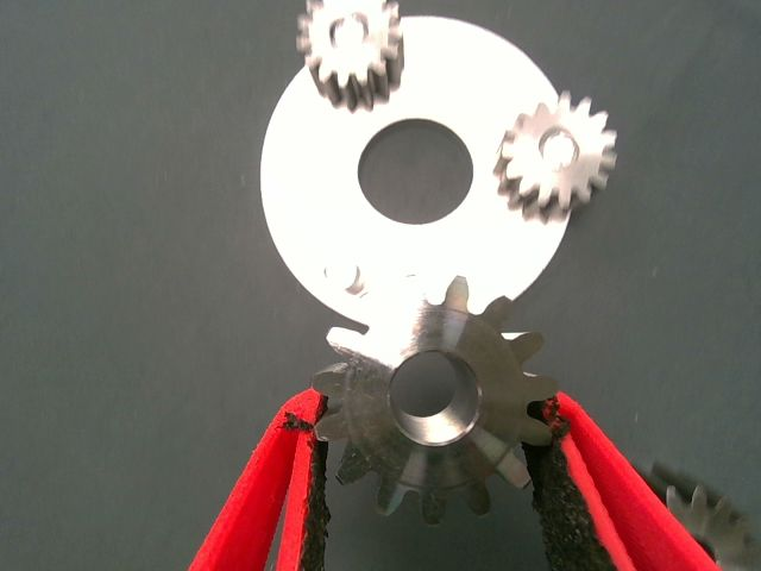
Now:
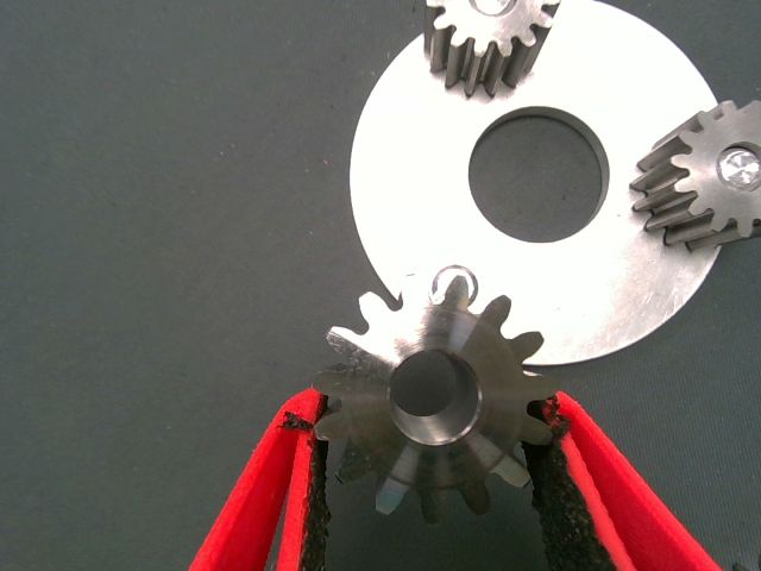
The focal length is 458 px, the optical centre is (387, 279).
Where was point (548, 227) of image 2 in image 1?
[431, 212]
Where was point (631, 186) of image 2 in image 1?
[494, 171]
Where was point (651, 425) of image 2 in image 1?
[533, 367]
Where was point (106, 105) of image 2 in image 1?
[54, 152]
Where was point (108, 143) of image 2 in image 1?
[60, 184]
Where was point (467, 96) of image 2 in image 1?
[351, 110]
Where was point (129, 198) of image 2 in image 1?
[82, 229]
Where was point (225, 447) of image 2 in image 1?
[186, 428]
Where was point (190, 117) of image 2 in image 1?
[127, 155]
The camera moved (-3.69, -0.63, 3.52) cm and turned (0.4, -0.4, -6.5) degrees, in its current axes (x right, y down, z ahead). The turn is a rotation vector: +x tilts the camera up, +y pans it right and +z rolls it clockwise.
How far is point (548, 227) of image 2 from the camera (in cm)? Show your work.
In image 1: (431, 212)
Lens distortion: small
With the camera's turn undone = (431, 212) rotated by (-0.4, 0.4, 6.5) degrees = (441, 221)
Parallax in x = 441 - 548 = -107 px
Pixels from centre = 441 - 387 = 54 px
Depth = (focal length * move right - pixels from centre * move ahead) / parallax = (458 * (-3.69) - 54 * 3.52) / (-107) = (-1690.02 - 190.08) / (-107) = -1880.1 / (-107) = 17.6 cm
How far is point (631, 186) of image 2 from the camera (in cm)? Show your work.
In image 1: (494, 171)
Lens distortion: small
With the camera's turn undone = (494, 171) rotated by (-0.4, 0.4, 6.5) degrees = (509, 187)
Parallax in x = 509 - 631 = -122 px
Pixels from centre = 509 - 387 = 122 px
Depth = (focal length * move right - pixels from centre * move ahead) / parallax = (458 * (-3.69) - 122 * 3.52) / (-122) = (-1690.02 - 429.44) / (-122) = -2119.46 / (-122) = 17.4 cm
